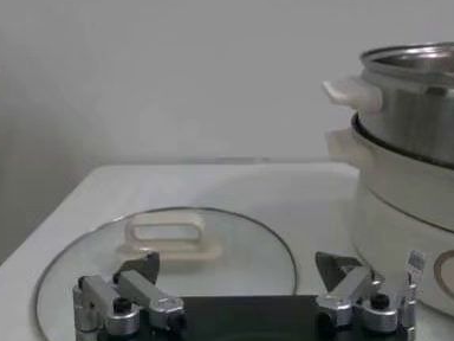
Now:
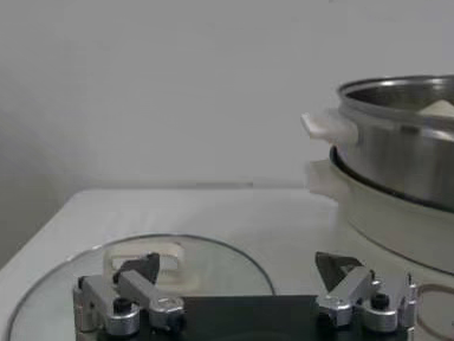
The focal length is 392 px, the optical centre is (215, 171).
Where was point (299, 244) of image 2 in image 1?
[320, 214]
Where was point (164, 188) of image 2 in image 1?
[182, 163]
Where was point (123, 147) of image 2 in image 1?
[140, 122]
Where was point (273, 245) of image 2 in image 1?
[292, 217]
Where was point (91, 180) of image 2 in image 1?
[109, 156]
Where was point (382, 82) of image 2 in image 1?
[407, 50]
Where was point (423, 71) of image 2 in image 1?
[448, 39]
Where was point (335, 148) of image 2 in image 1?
[357, 116]
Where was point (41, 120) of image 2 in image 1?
[59, 96]
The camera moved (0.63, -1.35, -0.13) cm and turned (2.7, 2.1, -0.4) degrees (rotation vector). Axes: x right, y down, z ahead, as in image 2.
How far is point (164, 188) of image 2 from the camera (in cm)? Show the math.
In image 1: (182, 163)
Lens distortion: small
With the camera's turn undone = (182, 163) rotated by (-2.7, -2.1, 0.4) degrees = (167, 181)
Parallax in y = 181 − 188 = -7 px, too small to triangulate
Depth ≈ 76.6 cm
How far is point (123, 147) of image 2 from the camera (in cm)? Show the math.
In image 1: (140, 122)
Lens distortion: small
With the camera's turn undone = (140, 122) rotated by (-2.7, -2.1, 0.4) degrees = (126, 140)
Parallax in y = 140 − 147 = -7 px, too small to triangulate
Depth ≈ 74.8 cm
